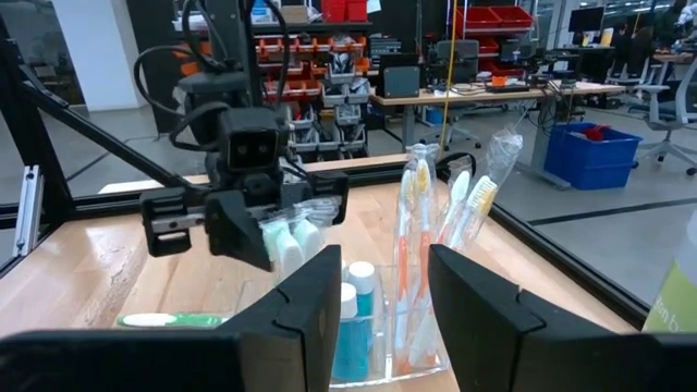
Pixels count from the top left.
Would moving the gripper 170 millimeters in its pointing direction leave it still before the small blue bottle seen at (350, 369)? Answer yes or no. No
Distance from the end of the fingers to the toothbrush seen at (461, 186), please. [millimetres] 243
Would you say the small blue bottle seen at (350, 369) is left or right of the gripper? left
What is the current distance between the fingertips and the white cap seen at (362, 270), in millimetres? 201
Report the small blue bottle seen at (350, 369)'s offset above or below the gripper's aim line in the end effector's frame. [millimetres] Count up as positive. -189
